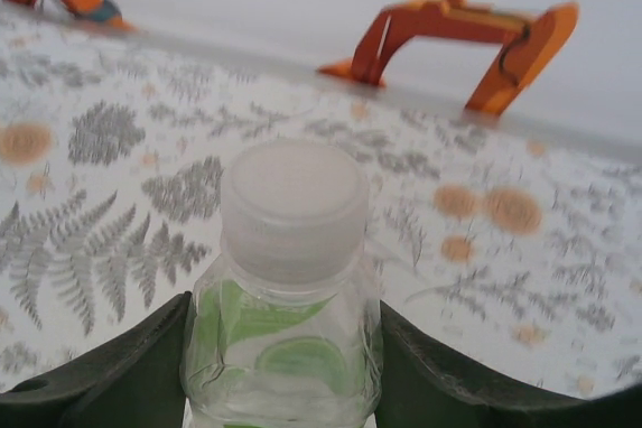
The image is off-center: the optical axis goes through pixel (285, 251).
Where is the green-labelled bottle located with respect to the camera? Answer as x, y, z in metres, with axes x forward, y left, z up.

(0.116, 0.001, -0.043)

